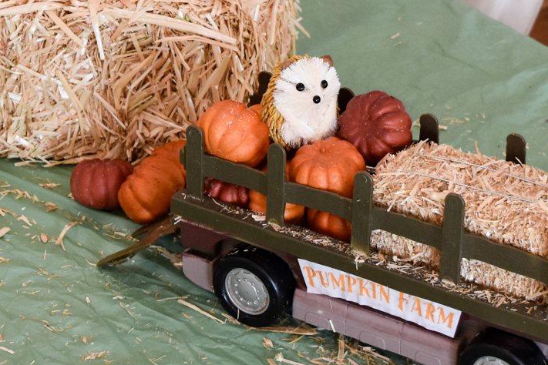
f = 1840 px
Work out how far the green toy truck at (509,350) is from the camera's viewpoint.
A) 3.8 feet
B) 2.2 feet
Answer: A) 3.8 feet
would the dark red pumpkin at (375,125) be more than 0.09 feet across
A) Yes
B) No
Answer: A) Yes
Using depth, how far is the white hedgehog figurine at (301,101) from the dark red pumpkin at (375,125), in feet?
Answer: 0.2 feet
0.08 feet wide hole, the white hedgehog figurine at (301,101) pass or not
A) No
B) Yes
Answer: A) No
